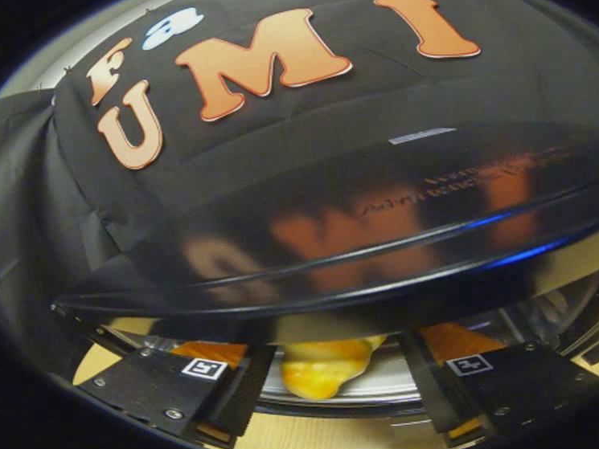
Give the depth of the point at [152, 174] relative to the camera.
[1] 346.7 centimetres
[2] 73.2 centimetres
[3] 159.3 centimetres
2
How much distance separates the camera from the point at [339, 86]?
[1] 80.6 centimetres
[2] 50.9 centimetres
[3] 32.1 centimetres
2
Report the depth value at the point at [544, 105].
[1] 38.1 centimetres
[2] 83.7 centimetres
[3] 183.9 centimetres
1
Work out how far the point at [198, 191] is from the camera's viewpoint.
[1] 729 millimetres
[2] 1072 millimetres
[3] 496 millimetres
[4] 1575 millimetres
1
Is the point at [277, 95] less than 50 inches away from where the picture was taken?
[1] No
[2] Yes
2
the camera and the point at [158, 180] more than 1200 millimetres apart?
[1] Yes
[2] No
2
